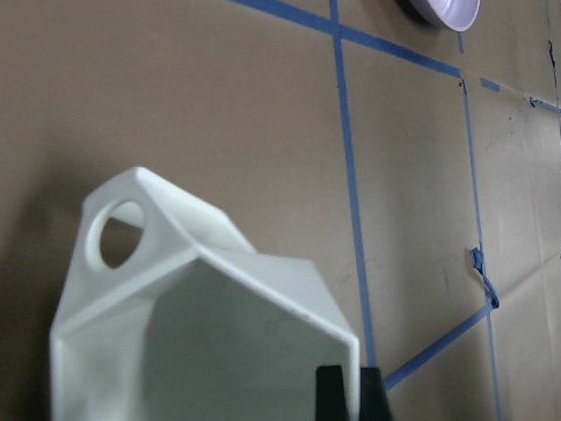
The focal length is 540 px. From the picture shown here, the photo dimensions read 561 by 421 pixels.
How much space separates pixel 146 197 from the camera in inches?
6.57

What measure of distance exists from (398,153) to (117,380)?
286 millimetres

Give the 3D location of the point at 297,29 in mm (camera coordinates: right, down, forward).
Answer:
(10, -106, 311)

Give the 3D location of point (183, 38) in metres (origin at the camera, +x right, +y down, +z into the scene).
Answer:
(-0.043, -0.077, 0.241)

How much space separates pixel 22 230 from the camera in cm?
18.1

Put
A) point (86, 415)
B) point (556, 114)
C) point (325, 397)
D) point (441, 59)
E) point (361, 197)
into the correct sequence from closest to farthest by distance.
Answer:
1. point (325, 397)
2. point (86, 415)
3. point (361, 197)
4. point (441, 59)
5. point (556, 114)

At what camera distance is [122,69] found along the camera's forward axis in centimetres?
21.5

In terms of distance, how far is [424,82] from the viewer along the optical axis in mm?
452

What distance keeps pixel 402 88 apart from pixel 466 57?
171 mm

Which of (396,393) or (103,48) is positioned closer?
(103,48)

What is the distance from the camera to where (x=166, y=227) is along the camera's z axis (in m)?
0.16

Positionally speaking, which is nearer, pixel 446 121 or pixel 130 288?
pixel 130 288

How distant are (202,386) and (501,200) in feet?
1.66

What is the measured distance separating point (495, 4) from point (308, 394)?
626 mm

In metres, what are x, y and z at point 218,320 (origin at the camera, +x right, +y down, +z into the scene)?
(-0.021, 0.038, 0.189)

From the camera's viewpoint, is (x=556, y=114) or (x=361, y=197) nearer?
(x=361, y=197)

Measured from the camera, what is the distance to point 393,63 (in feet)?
1.33

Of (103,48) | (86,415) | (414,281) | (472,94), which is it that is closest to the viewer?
(86,415)

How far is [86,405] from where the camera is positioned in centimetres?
16.2

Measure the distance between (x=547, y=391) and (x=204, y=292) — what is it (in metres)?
0.68

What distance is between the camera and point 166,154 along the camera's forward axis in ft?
0.75

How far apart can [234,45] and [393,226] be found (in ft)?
0.61

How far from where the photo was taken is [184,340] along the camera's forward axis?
0.19 meters
